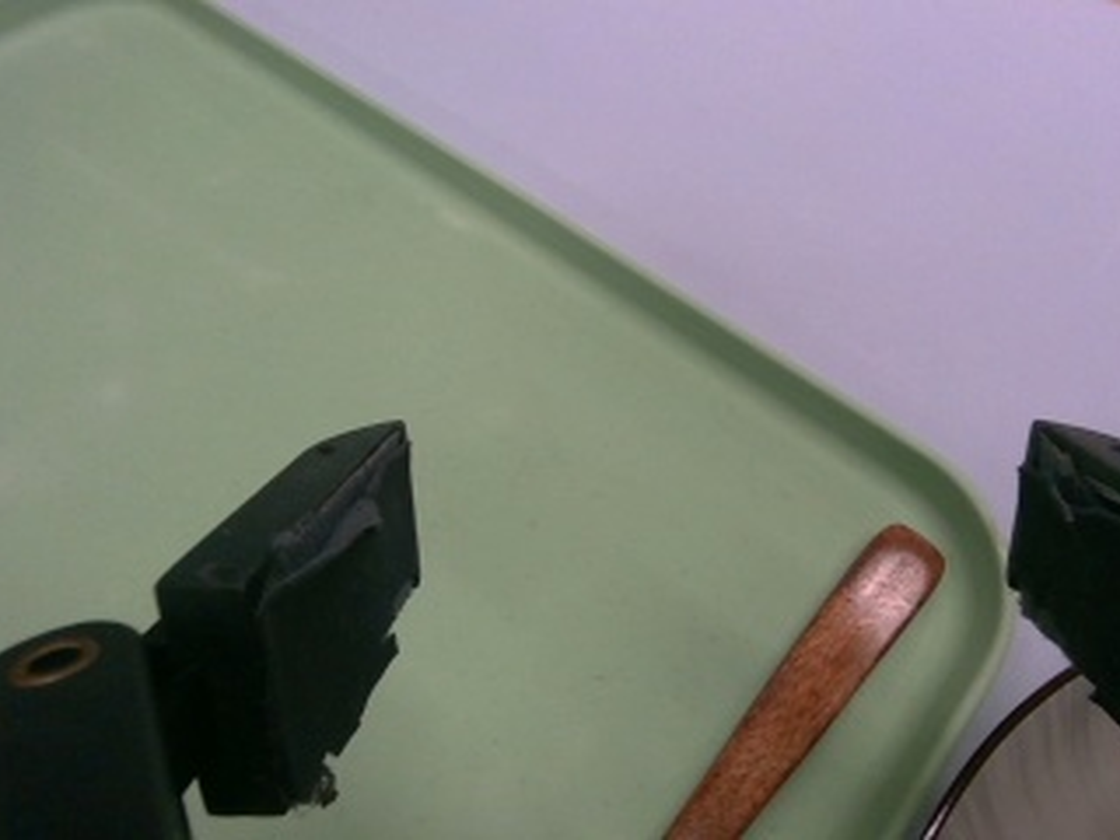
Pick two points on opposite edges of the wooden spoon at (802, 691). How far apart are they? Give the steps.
Real size: about 1.3 cm
Endpoints: (778, 673), (833, 716)
Size in pixels = sqrt((833 - 778)^2 + (716 - 673)^2) = 70 px
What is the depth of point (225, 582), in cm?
6.2
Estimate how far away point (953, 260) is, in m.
0.22
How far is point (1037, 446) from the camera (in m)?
0.09
